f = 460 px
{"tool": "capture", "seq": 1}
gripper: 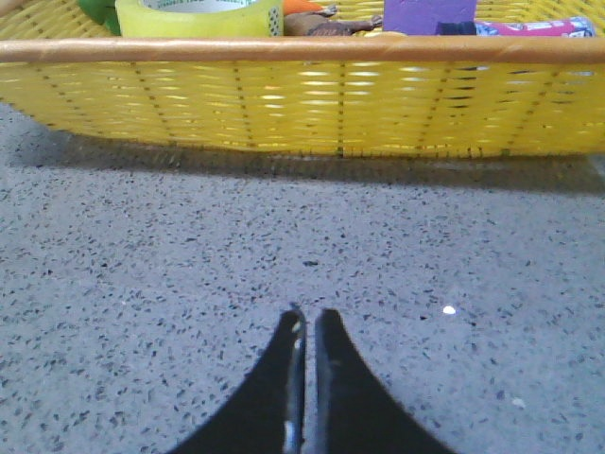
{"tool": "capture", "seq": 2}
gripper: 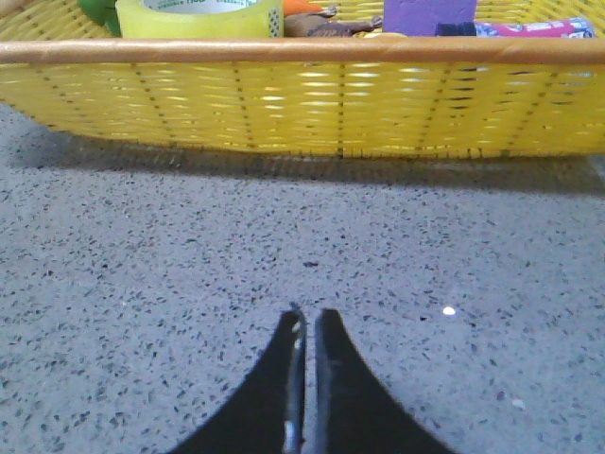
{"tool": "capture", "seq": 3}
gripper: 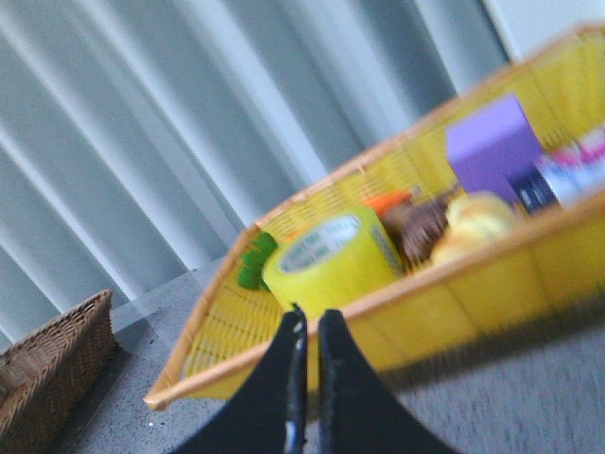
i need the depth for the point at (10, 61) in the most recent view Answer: 701 mm
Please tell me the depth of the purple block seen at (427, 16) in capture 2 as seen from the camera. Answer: 315 mm
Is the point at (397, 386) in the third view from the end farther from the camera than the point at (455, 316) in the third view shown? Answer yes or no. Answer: No
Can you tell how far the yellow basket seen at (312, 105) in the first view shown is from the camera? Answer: 213 mm
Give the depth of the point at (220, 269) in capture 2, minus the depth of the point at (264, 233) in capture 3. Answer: -336 mm
